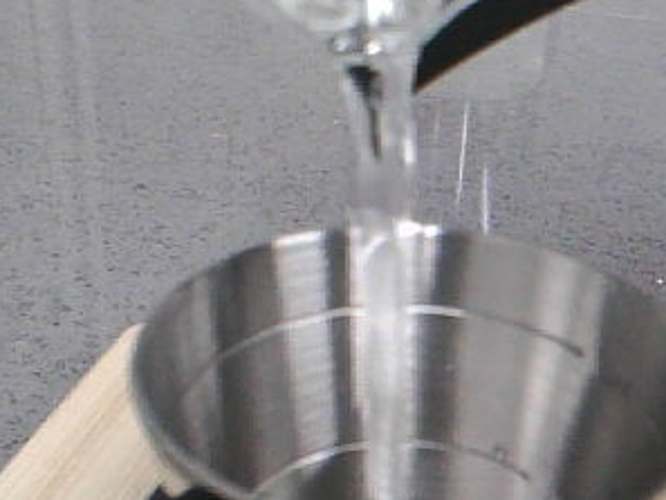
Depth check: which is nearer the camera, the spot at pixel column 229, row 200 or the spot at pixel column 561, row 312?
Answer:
the spot at pixel column 561, row 312
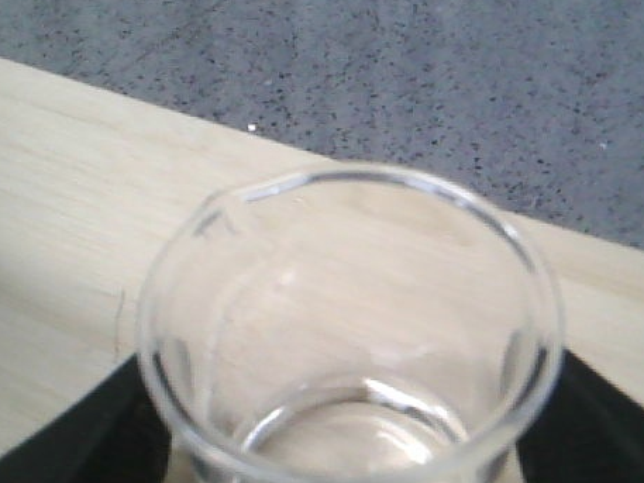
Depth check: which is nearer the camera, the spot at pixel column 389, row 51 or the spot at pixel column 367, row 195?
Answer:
the spot at pixel column 367, row 195
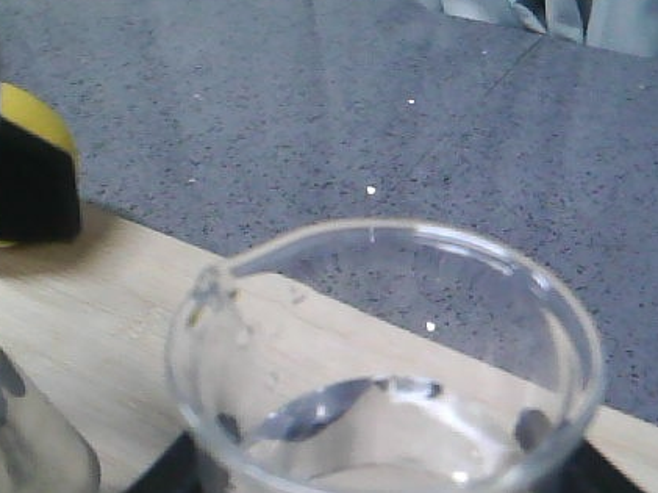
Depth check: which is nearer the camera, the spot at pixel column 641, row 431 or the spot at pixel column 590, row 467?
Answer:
the spot at pixel column 590, row 467
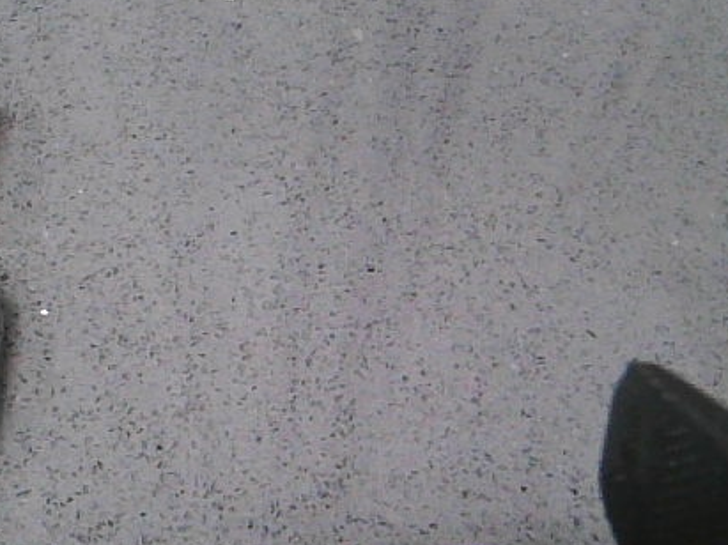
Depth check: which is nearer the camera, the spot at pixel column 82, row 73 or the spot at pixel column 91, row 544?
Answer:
the spot at pixel column 91, row 544
